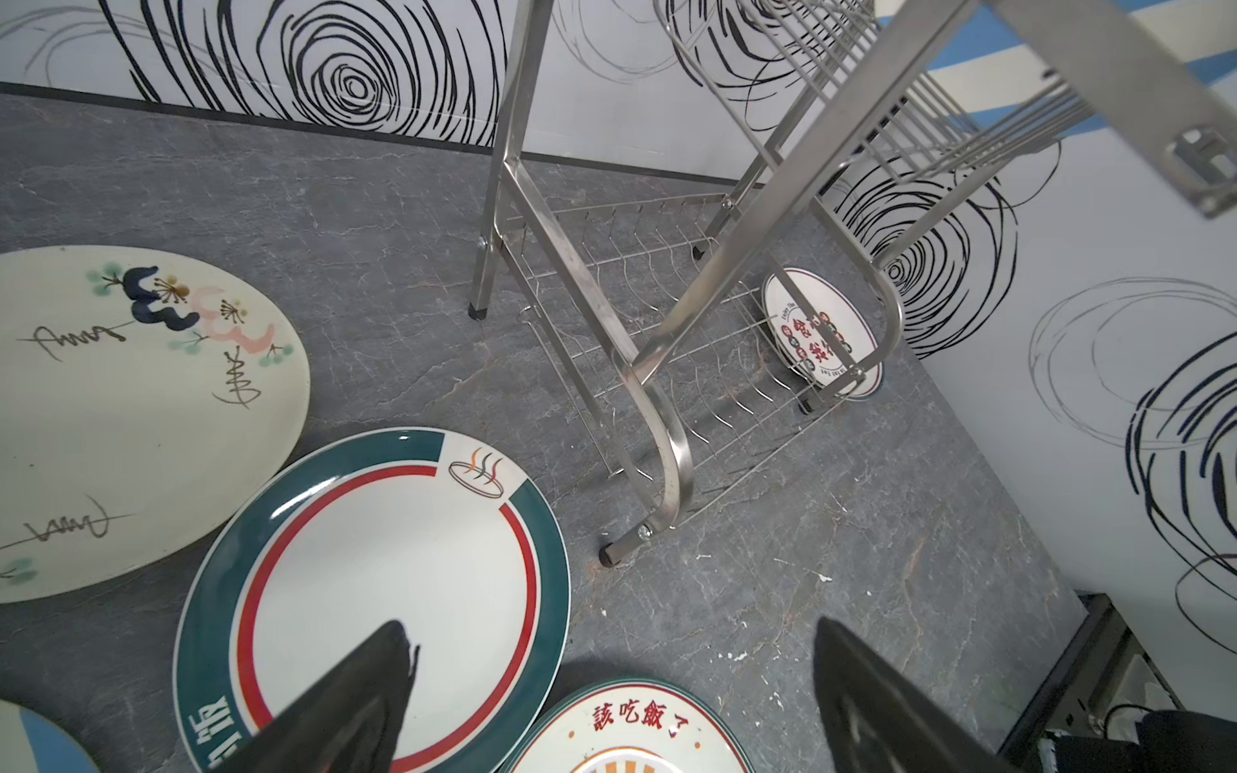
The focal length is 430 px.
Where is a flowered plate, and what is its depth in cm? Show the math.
Pixel: (156, 372)
Opposite edges: (154, 250), (154, 559)
Size in pixels = 559 − 250 = 309 px
Physical size ≈ 18.8 cm
Depth = focal length × physical size ÷ size in pixels = 430 × 18.8 ÷ 309 = 26.2 cm
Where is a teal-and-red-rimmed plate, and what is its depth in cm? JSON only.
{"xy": [629, 726], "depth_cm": 28.3}
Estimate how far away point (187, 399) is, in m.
0.27
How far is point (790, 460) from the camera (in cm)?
46.5
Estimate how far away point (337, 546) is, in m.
0.27
